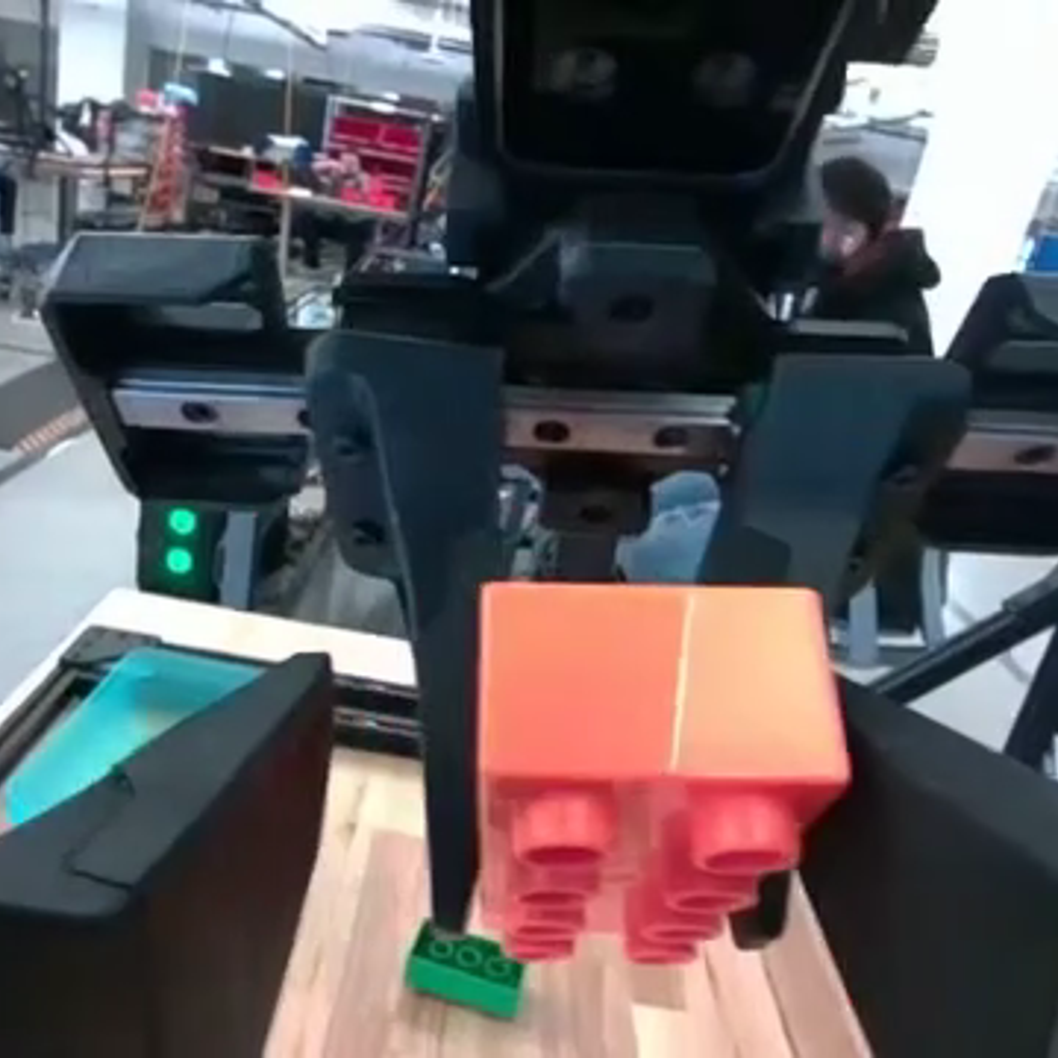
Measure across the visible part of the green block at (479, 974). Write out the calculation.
Physical span ≈ 6.3 cm
Endpoints: (410, 952), (522, 988)
Span in the image = √((522 - 410)² + (988 - 952)²) = 118 px
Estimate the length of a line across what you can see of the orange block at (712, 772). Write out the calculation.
Physical span ≈ 3.3 cm
Endpoints: (480, 772), (847, 772)
Span in the image = 847 - 480 = 367 px
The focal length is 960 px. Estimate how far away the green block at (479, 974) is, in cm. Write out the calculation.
Distance from the camera = focal length · physical span / span in the image = 960 · 6.3 / 118 = 51.3 cm
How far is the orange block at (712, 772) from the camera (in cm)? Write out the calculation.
Distance from the camera = focal length · physical span / span in the image = 960 · 3.3 / 367 = 8.6 cm
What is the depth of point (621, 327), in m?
0.17
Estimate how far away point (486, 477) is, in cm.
16.3
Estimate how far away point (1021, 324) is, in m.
0.16
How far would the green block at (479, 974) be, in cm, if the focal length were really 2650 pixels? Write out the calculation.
Distance from the camera = focal length · physical span / span in the image = 2650 · 6.3 / 118 = 141.5 cm
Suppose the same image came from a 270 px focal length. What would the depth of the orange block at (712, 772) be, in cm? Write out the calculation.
Distance from the camera = focal length · physical span / span in the image = 270 · 3.3 / 367 = 2.4 cm
